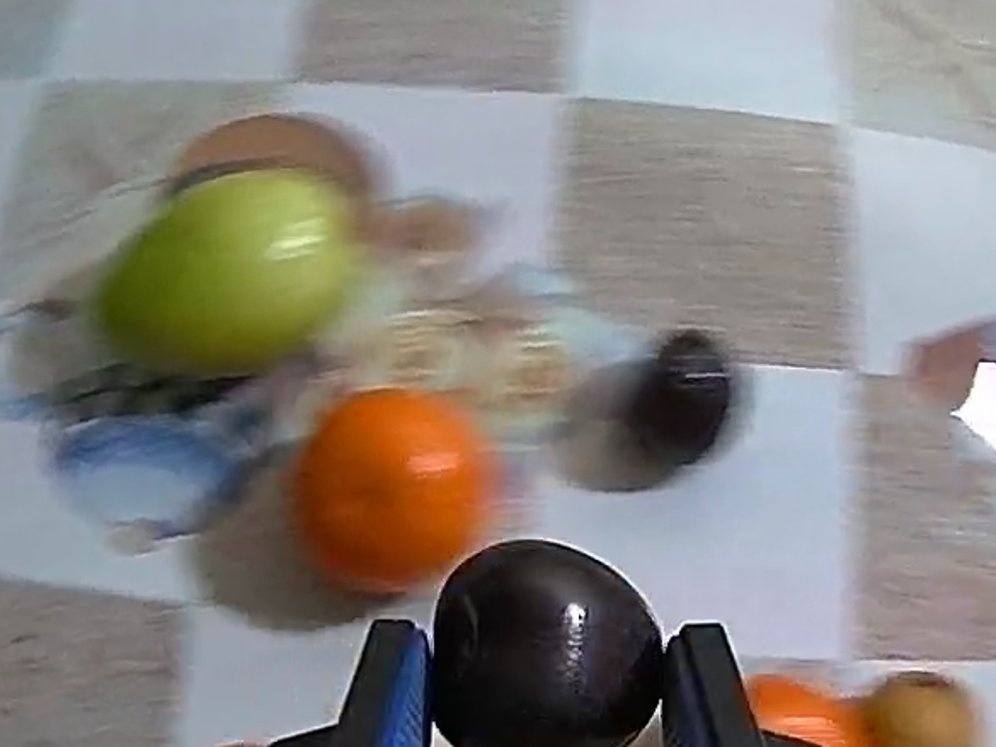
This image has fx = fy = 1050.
Operator: Please state whether the green apple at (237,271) is down or up from the orange at (397,478) in the image frame.
Robot: Up.
Operator: Horizontally in the photo, is the path from the green apple to the orange at (397,478) to the right or to the left?
Robot: Right.
Operator: Does the orange at (397,478) come in narrower than 2 centimetres?
Robot: No.
